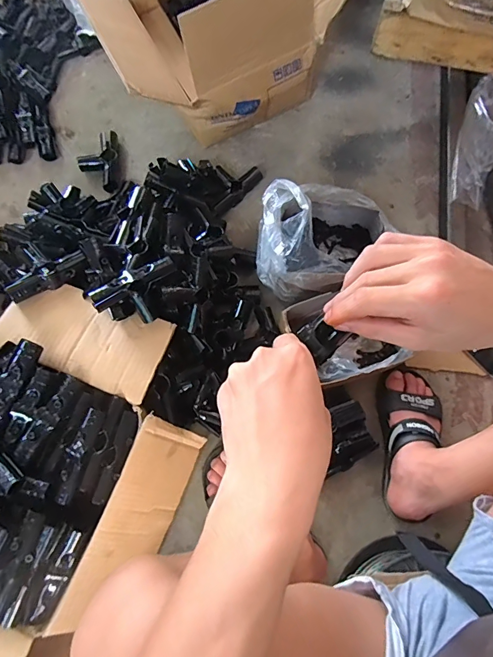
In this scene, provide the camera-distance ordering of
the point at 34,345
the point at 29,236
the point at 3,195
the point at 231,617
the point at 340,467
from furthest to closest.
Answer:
the point at 3,195, the point at 29,236, the point at 340,467, the point at 34,345, the point at 231,617

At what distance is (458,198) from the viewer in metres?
0.791

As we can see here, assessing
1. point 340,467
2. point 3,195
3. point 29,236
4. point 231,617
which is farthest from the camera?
point 3,195

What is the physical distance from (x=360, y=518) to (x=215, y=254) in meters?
0.510

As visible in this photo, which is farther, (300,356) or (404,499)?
(404,499)

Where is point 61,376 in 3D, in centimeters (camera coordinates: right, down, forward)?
(-27.0, 7.0, 57.6)

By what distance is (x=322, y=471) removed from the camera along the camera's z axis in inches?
9.62

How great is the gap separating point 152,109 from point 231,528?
0.953m

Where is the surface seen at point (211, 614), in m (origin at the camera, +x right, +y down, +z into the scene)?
(-0.018, 0.149, 0.206)

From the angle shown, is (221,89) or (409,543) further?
(221,89)

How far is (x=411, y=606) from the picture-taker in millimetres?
436

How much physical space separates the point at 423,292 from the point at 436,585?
1.225 ft

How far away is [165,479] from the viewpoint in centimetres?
61.8

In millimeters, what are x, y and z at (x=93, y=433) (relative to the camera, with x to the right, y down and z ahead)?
(-214, 147, 552)

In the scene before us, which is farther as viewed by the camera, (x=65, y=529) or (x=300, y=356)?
(x=65, y=529)

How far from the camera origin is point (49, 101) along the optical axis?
0.893 m

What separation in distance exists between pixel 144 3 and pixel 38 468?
0.941 m

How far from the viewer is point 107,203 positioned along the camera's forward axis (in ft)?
2.563

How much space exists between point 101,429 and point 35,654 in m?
0.287

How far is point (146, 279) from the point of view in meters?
0.590

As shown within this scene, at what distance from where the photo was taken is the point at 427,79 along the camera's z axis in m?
0.943

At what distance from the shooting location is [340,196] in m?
0.765

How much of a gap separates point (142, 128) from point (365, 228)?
0.548 m
